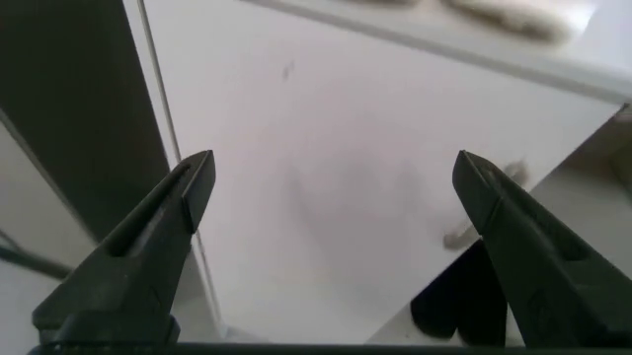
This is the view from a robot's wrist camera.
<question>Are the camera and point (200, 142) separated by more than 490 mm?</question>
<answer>no</answer>
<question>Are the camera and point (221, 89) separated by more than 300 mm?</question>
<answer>no</answer>
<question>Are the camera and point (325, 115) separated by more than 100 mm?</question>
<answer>yes</answer>
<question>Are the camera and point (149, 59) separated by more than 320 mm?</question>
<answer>no</answer>
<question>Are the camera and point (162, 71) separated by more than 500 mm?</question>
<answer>no</answer>
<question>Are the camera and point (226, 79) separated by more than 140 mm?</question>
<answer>yes</answer>
